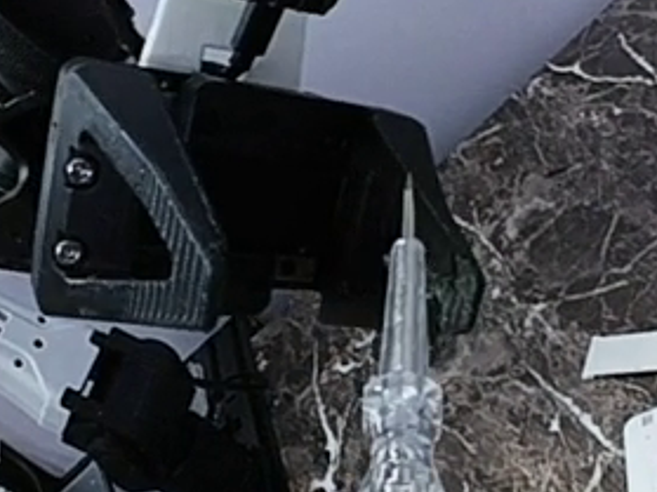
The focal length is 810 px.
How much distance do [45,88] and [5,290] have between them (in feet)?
0.84

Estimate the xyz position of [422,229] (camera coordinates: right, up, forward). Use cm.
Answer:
(2.2, 0.4, 19.2)

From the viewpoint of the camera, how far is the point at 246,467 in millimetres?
556

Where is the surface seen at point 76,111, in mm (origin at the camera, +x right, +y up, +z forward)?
(-62, 32, 190)

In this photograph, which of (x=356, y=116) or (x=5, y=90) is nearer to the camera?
(x=356, y=116)

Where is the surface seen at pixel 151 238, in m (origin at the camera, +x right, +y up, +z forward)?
(-0.045, 0.002, 0.203)

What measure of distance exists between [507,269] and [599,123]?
0.430 ft

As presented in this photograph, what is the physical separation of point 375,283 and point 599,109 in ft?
1.32

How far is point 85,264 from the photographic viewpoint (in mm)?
200

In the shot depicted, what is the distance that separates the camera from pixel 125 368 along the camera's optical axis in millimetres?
499

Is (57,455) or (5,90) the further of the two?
(57,455)

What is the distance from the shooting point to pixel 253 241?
0.778ft

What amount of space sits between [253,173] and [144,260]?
4.4 cm

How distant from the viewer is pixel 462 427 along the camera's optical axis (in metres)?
0.46

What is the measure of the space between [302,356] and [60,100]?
0.46m

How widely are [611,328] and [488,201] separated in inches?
7.30

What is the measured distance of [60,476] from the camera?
30.90 inches

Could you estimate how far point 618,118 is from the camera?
54.0 centimetres

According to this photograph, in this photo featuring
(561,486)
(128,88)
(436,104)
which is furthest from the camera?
(436,104)

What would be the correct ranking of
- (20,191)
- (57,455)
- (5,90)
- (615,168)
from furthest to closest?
(57,455), (615,168), (20,191), (5,90)

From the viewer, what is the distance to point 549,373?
0.44 m

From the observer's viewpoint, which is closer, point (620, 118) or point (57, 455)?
point (620, 118)

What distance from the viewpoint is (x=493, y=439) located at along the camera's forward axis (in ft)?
1.44
